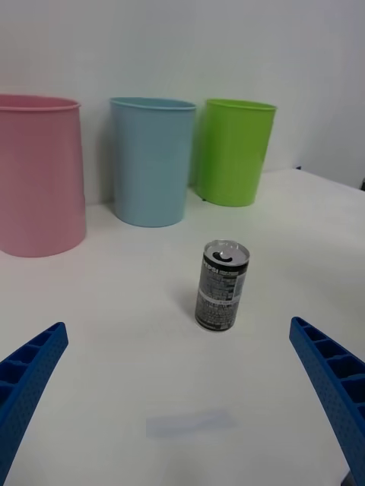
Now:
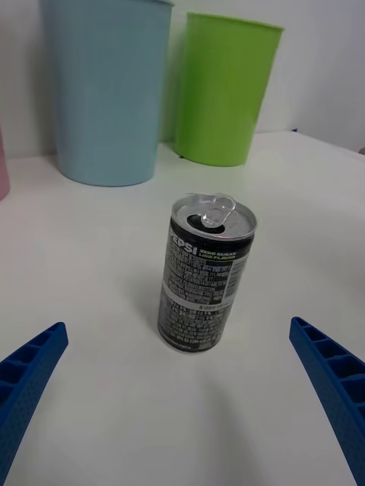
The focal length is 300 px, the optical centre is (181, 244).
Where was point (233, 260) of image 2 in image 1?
[237, 276]
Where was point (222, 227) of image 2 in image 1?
[231, 258]
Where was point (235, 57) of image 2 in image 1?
[242, 130]
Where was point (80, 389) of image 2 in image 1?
[156, 348]
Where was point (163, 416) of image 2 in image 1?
[201, 361]
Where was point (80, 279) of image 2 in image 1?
[144, 290]
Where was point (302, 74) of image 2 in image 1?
[301, 124]
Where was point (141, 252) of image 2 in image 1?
[181, 273]
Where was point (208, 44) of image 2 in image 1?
[222, 122]
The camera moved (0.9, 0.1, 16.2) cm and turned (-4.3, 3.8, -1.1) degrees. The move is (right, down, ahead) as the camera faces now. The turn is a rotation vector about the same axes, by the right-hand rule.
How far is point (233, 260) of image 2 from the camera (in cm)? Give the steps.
Same point in image 1: (237, 276)
Lens distortion: small
Corrected for the turn = (237, 276) rotated by (4.3, -3.8, 1.1) degrees = (216, 254)
Disparity in x = 216 - 233 = -17 px
Pixels from centre = 216 - 181 = 35 px
Depth = (focal length × move right - pixels from centre × move ahead) / disparity = (300 × 0.9 - 35 × 16.2) / (-17) = (270 - 567) / (-17) = -297 / (-17) = 17.5 cm
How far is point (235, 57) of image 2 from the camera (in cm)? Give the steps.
Same point in image 1: (242, 130)
Lens distortion: small
Corrected for the turn = (242, 130) rotated by (4.3, -3.8, 1.1) degrees = (226, 106)
Disparity in y = 106 - 57 = 49 px
Pixels from centre = 106 - 244 = -138 px
Depth = (focal length × move down - pixels from centre × move ahead) / disparity = (300 × 0.1 - (-138) × 16.2) / 49 = (30 - (-2235.6)) / 49 = 2265.6 / 49 = 46.2 cm
